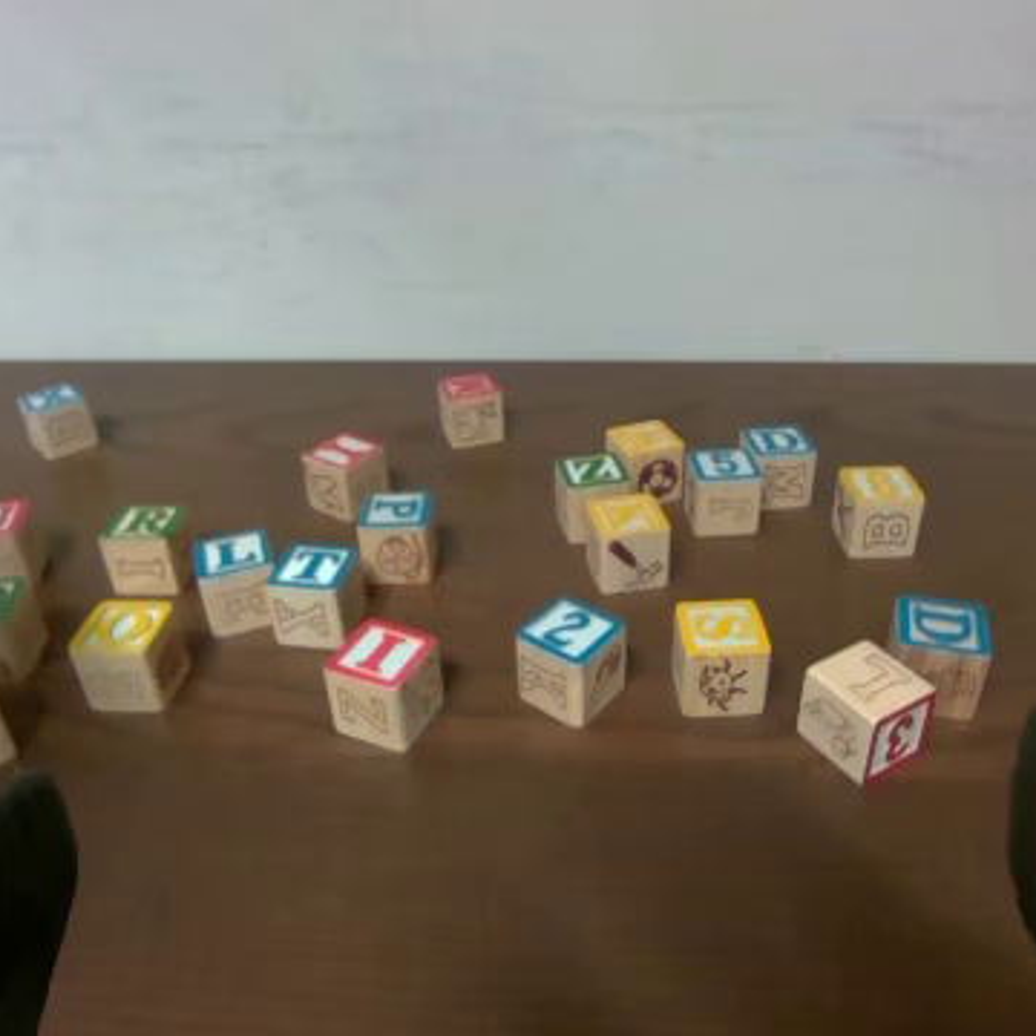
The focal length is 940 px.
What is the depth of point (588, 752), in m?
0.323
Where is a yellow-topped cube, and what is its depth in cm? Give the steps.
Pixel: (130, 663)
Endpoints: (129, 600), (129, 709)
Span in the image = 709 - 600 = 109 px
Physical span ~ 4.0 cm
Depth = focal length * physical span / span in the image = 940 * 4.0 / 109 = 34.5 cm
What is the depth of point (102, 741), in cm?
33.7
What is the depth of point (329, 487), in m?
0.452
